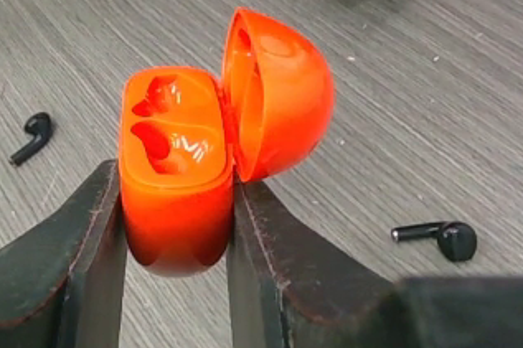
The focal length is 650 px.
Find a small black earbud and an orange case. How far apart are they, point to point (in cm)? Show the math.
Small black earbud: at (38, 126), depth ≈ 34.6 cm
Orange case: at (197, 129), depth ≈ 12.2 cm
Offset in the image plane ≈ 8.1 cm
Depth offset = 34.6 - 12.2 = 22.4 cm
Total distance = √(offset in the image plane² + depth offset²) = √(8.1² + 22.4²) = 23.8 cm
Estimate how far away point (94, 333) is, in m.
0.10
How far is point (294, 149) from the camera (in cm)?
11.6
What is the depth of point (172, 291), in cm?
27.9
